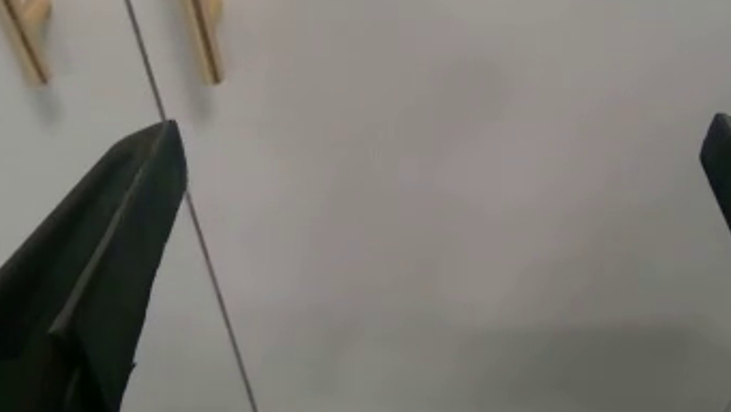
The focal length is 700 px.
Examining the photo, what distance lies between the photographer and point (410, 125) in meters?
0.368

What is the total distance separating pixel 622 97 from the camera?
1.149 feet

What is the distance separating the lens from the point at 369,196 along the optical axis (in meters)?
0.412

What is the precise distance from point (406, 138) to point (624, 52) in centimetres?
11.9

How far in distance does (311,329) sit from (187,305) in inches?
3.63

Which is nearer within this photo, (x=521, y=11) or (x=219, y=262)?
(x=521, y=11)

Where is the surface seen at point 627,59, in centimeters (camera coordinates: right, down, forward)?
(12.8, -7.2, 33.1)

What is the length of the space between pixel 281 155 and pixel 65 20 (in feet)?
0.415

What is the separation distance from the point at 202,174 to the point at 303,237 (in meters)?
0.077

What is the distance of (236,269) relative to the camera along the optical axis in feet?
1.542

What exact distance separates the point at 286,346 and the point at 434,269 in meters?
0.151

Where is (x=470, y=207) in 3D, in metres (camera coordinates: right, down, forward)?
(0.063, 0.000, 0.418)

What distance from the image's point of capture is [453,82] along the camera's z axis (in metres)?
0.345

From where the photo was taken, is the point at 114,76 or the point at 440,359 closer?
the point at 114,76

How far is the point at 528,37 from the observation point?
32.3 centimetres

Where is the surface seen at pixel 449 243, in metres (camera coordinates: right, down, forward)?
(0.054, 0.024, 0.446)

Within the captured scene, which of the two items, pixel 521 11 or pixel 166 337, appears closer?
pixel 521 11

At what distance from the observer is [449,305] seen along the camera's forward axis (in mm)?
501

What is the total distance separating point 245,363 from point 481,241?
23.7 cm

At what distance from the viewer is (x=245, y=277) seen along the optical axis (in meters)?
0.479

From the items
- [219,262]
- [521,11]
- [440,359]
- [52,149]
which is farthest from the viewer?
[440,359]

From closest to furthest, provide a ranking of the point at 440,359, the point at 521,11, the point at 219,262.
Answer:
1. the point at 521,11
2. the point at 219,262
3. the point at 440,359

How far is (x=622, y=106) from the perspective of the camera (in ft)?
1.161
